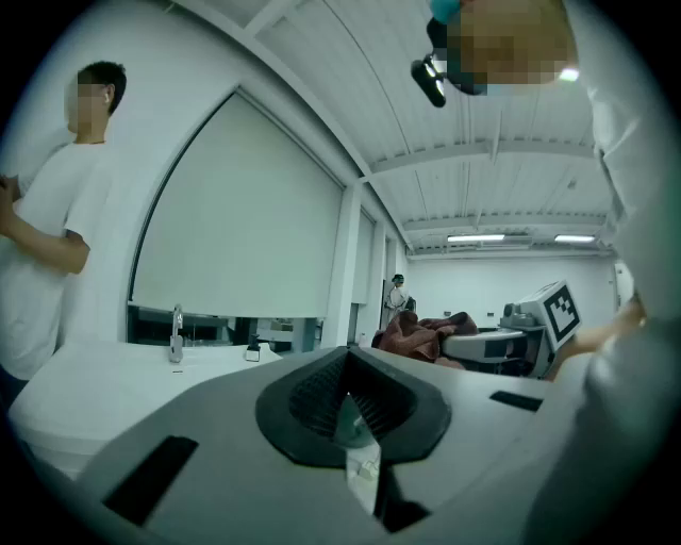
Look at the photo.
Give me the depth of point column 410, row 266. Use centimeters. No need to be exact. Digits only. 406
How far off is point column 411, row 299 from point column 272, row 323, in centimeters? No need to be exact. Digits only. 220
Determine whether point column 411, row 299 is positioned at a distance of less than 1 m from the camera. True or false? false
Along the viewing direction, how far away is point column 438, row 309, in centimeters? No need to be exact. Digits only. 354
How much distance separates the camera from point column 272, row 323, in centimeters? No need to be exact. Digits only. 233
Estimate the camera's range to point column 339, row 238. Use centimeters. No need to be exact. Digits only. 175
